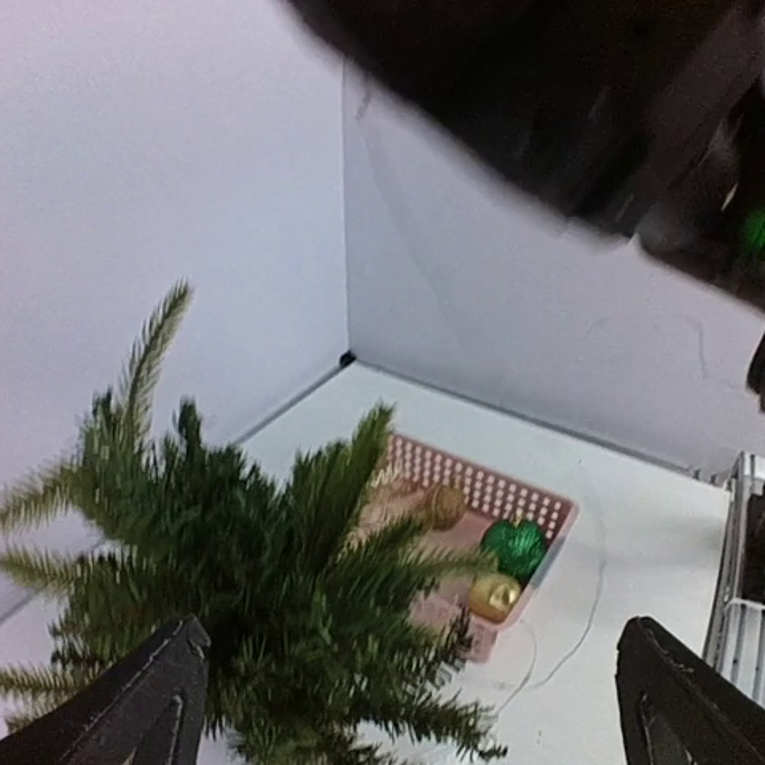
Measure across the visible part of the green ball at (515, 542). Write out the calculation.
True span ≈ 6.4 cm
Edge pixels: (499, 571), (528, 521)
Span in the image = sqrt((528 - 499)^2 + (571 - 521)^2) = 58 px
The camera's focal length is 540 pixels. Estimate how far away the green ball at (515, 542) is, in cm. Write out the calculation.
Distance = focal length * true span / span in the image = 540 * 6.4 / 58 = 59.6 cm
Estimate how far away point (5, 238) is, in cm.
43.5
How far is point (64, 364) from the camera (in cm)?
53.9
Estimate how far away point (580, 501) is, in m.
0.719
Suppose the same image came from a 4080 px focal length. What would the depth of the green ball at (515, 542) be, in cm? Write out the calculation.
Distance = focal length * true span / span in the image = 4080 * 6.4 / 58 = 450.2 cm
